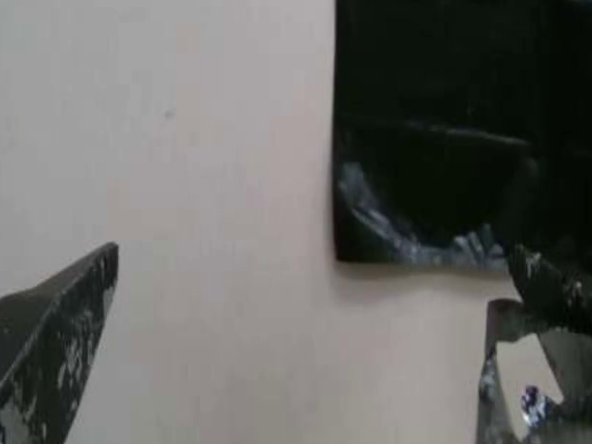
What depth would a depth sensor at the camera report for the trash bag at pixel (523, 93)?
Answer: I'd estimate 17.3 inches.
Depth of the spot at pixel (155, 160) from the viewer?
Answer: 17.4 inches or so.
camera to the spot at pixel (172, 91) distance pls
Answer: It's 17.2 inches away.
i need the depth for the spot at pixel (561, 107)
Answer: Looks like 17.3 inches.
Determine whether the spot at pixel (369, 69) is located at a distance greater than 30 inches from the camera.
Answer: No
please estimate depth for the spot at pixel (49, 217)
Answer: Estimated at 17.5 inches.
